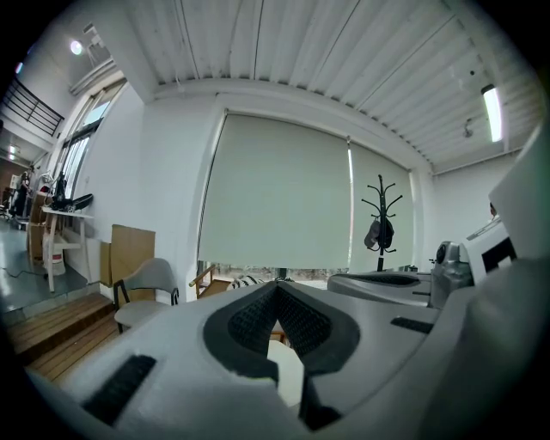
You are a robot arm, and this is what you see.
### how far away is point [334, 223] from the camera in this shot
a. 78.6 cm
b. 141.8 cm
b.

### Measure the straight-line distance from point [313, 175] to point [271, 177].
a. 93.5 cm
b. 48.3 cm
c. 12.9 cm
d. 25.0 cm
b.

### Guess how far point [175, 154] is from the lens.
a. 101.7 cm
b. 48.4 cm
a.

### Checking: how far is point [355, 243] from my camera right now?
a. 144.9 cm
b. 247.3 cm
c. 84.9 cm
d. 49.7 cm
a.

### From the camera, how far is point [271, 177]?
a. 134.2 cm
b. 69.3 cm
a.

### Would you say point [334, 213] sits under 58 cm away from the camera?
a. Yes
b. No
b.

